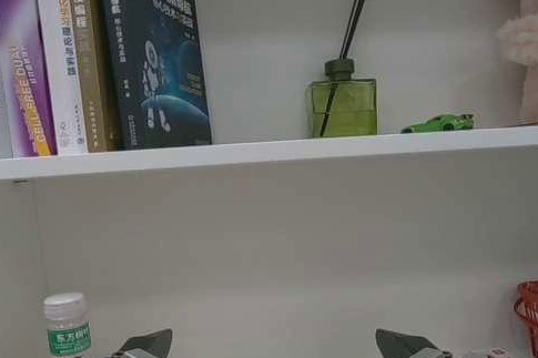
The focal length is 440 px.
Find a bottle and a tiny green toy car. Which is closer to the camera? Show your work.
Bottle: pixel (341, 101), depth: about 60.0 cm
Tiny green toy car: pixel (446, 121), depth: about 43.3 cm
Comparison: 43.3 < 60.0
Answer: tiny green toy car
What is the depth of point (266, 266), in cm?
66.7
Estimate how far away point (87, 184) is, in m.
0.576
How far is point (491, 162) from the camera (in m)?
0.668
